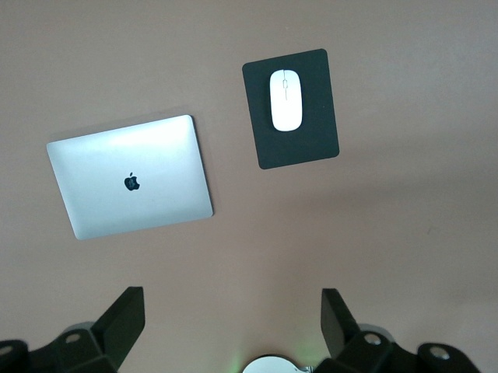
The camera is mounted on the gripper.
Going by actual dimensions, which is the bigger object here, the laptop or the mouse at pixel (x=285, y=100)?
laptop
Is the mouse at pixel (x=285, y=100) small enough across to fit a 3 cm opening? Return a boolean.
false
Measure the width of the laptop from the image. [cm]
21
